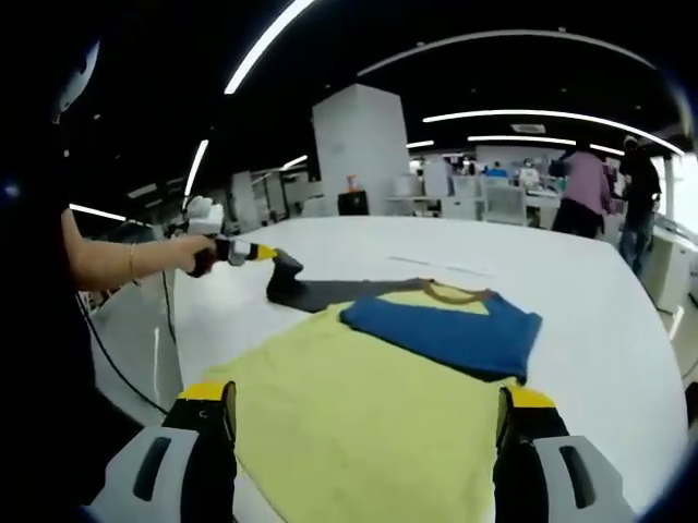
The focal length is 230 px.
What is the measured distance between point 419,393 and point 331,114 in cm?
364.9

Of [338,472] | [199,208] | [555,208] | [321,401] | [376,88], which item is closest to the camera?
[338,472]

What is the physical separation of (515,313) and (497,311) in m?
0.03

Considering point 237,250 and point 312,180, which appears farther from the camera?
point 312,180

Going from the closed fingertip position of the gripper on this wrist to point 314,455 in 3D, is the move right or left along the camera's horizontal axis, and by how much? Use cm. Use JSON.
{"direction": "left", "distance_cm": 5.4}

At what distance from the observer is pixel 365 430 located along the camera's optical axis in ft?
0.60

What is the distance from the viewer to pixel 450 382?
0.22m

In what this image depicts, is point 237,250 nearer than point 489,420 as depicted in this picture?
No

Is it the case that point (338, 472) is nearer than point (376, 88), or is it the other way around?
point (338, 472)

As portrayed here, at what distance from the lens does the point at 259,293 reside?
523 millimetres

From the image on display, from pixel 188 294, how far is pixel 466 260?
0.83 meters

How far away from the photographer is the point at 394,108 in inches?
113.23

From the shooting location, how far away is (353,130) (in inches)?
104.32

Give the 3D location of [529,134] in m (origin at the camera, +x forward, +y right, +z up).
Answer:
(3.932, 4.350, 3.832)

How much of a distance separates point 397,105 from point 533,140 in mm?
4193

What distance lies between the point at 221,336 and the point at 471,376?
0.41m

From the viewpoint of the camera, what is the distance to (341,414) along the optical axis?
0.20m

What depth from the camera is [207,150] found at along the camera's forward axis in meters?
3.41

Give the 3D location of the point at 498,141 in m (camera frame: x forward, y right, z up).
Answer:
(4.693, 3.751, 3.863)

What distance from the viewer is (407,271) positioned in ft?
1.72

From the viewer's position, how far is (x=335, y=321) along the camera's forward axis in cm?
36.2

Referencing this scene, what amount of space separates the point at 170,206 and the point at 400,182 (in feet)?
17.12

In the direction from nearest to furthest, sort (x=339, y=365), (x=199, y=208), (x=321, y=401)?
1. (x=321, y=401)
2. (x=339, y=365)
3. (x=199, y=208)

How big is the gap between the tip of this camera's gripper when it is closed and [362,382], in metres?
0.13

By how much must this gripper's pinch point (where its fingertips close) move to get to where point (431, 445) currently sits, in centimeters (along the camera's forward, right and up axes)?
(3.1, 4.8, -8.7)

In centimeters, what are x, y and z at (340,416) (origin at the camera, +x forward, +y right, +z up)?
(20.3, -2.2, -13.6)

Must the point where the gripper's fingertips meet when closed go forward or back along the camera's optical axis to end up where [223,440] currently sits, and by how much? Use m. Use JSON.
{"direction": "back", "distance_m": 0.068}
